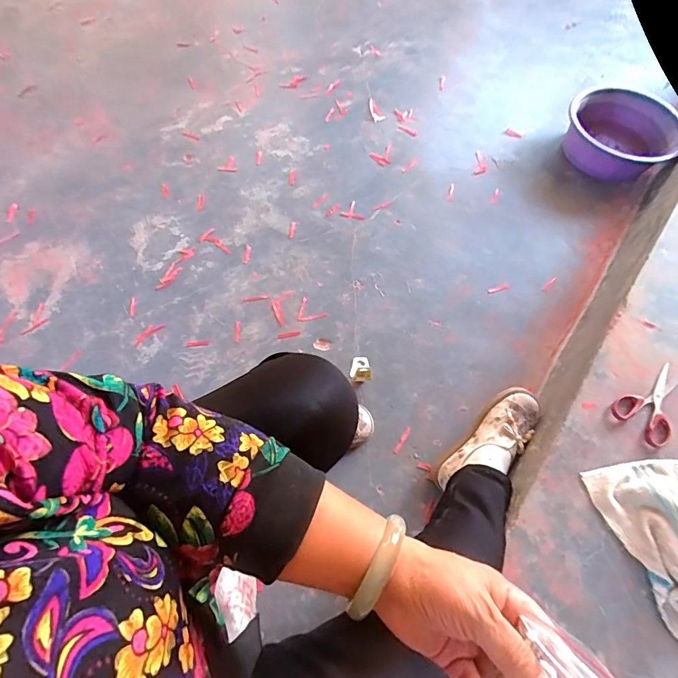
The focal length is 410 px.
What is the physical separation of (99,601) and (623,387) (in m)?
0.782

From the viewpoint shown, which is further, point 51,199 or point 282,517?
point 51,199

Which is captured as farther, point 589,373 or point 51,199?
point 51,199

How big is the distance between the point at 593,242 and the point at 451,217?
367 mm

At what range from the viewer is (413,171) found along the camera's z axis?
112.6cm

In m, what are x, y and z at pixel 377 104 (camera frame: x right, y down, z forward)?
(0.108, -0.686, 1.188)

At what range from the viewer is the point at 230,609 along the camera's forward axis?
0.494 metres

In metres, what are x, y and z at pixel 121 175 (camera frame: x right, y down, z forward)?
(-0.580, -0.435, 1.041)

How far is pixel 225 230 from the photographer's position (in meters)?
1.002

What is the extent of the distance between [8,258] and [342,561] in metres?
1.144

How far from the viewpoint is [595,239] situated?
110.9cm

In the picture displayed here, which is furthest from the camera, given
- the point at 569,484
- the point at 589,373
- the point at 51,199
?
the point at 51,199

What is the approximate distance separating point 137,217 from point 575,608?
114.9cm

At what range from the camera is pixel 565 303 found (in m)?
0.995

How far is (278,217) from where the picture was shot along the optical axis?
3.374 feet

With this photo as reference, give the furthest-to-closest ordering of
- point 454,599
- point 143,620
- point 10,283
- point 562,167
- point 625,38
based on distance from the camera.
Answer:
point 625,38
point 562,167
point 10,283
point 454,599
point 143,620

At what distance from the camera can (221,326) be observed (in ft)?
2.981

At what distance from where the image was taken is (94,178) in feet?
3.396

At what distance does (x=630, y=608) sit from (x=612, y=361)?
1.183 feet

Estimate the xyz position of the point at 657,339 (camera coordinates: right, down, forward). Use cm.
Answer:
(55.4, -0.1, 76.9)

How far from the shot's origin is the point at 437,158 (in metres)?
1.133

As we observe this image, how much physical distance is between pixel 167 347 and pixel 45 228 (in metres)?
0.541

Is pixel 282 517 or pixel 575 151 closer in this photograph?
pixel 282 517
